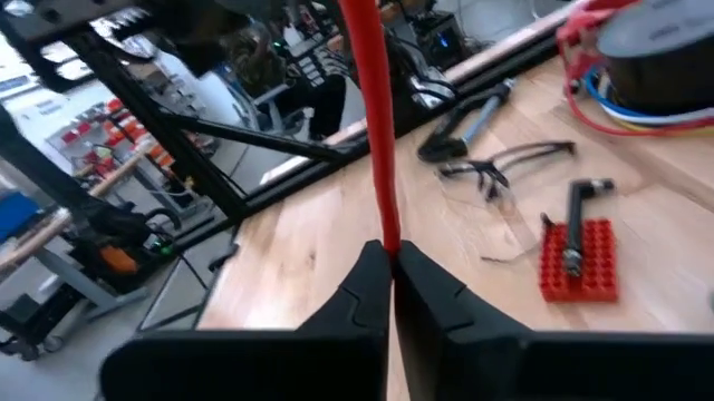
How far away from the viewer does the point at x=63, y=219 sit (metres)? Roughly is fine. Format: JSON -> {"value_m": 2.49}
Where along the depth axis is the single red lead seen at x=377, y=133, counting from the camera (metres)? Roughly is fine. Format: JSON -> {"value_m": 0.08}
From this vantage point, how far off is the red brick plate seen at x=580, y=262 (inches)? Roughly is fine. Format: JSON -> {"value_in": 10}
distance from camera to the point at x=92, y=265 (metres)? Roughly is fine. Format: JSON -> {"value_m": 2.81}
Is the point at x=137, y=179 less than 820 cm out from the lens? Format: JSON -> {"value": true}
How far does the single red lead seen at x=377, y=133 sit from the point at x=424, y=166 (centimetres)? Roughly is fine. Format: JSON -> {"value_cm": 42}
